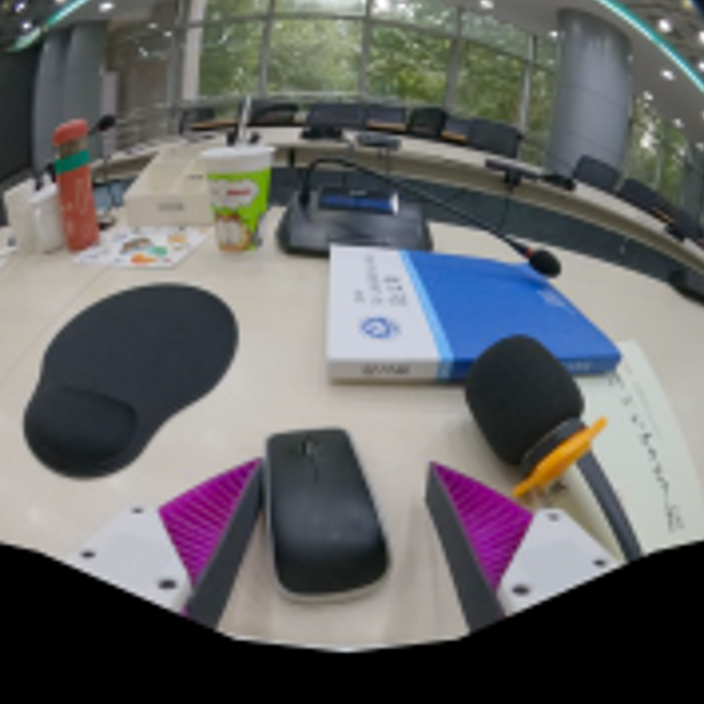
the point at (590, 403) distance from viewpoint (centimeters): 25.7
3D dist the point at (483, 61) to the point at (471, 391) (centimeters): 553.4
the point at (471, 391) camera depth (centimeters): 21.8
proximity winner the point at (550, 439) vs the point at (180, 586): point at (180, 586)
the point at (487, 105) z-depth (centimeters): 383.3
